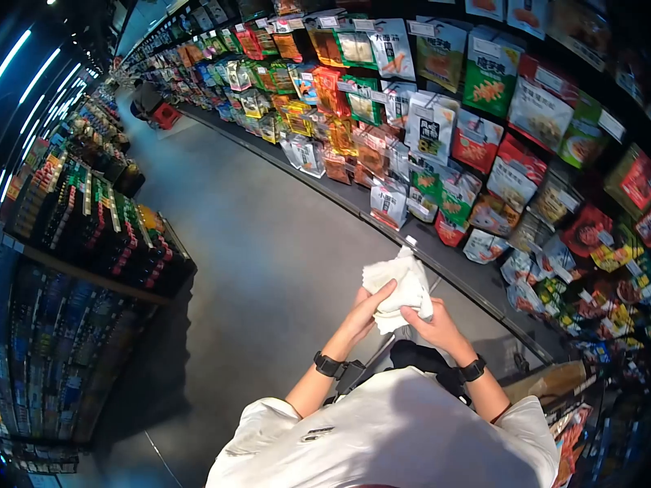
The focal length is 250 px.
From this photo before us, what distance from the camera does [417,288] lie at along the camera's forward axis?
0.395m

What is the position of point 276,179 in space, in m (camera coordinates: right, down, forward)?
(-0.400, -0.526, 1.975)

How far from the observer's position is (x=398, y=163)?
116.2 centimetres

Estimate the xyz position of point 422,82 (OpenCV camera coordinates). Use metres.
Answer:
(0.387, -0.637, 0.782)

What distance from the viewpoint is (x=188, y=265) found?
1.957 meters

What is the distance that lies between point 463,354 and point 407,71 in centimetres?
86.3

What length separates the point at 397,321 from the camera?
41.5cm

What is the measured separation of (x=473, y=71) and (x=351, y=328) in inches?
29.96

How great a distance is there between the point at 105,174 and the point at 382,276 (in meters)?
3.674

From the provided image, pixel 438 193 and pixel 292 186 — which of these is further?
pixel 292 186

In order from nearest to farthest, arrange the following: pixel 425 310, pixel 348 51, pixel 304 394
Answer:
1. pixel 425 310
2. pixel 304 394
3. pixel 348 51

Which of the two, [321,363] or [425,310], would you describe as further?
[321,363]

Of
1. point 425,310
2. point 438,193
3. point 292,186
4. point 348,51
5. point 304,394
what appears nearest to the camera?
point 425,310

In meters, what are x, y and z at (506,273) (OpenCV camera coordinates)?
(1.040, 0.164, 1.151)

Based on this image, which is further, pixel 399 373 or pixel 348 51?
pixel 348 51

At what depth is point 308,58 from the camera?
90.3cm

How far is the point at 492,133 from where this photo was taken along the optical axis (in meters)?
0.652

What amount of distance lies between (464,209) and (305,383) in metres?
0.971

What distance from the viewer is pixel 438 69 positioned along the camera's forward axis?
0.626 meters

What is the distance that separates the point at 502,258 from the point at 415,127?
946mm

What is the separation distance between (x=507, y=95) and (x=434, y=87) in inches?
13.29

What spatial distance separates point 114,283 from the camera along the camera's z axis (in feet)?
4.949

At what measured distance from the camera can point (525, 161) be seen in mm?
553
